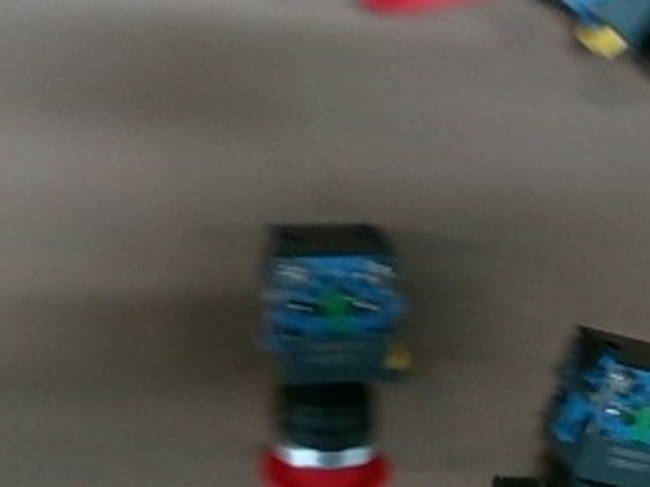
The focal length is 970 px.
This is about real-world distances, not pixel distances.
Any idea how far the point at x=81, y=148 is from the point at x=246, y=236?
5.5 cm
is the camera less than 10 cm away from the point at x=576, y=113
no
Depth estimate for the point at x=81, y=148, please.
27.3 cm
depth from camera for the point at x=306, y=218
29.2 cm
